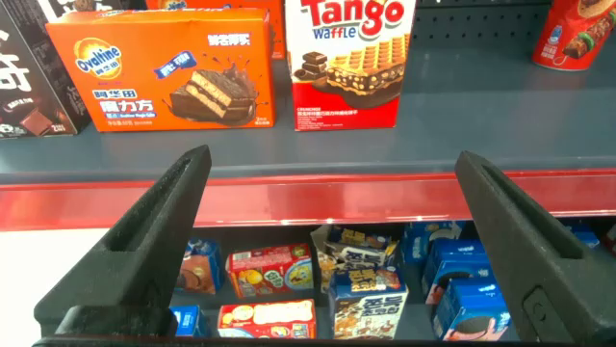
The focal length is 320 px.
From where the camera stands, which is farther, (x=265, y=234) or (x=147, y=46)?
(x=265, y=234)

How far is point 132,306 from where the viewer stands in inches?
2.73

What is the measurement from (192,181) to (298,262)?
40.4cm

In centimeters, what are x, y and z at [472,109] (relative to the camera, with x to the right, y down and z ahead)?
(16.4, -6.7, 31.4)

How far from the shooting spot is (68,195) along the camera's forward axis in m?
0.225

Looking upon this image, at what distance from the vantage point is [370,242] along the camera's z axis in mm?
475

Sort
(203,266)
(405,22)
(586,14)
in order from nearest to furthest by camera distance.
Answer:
(405,22), (586,14), (203,266)

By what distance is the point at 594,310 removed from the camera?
0.217 feet

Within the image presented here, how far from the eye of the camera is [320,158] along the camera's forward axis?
247mm

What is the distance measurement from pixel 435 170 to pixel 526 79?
22.7cm

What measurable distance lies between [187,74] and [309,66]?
0.097 metres

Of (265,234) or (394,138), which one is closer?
(394,138)

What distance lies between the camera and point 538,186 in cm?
24.6

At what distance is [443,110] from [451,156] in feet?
0.258

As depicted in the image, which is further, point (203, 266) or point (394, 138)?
point (203, 266)

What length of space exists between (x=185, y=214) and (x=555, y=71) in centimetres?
46.1

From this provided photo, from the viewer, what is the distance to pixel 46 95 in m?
0.252

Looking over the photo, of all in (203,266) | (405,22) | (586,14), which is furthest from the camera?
(203,266)

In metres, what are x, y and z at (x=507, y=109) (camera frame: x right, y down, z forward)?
(0.201, -0.068, 0.316)

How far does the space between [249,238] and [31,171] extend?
33.2 cm

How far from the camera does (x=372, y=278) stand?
0.442 meters

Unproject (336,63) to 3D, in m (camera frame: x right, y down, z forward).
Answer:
(0.022, -0.086, 0.239)

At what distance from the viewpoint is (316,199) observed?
0.235m
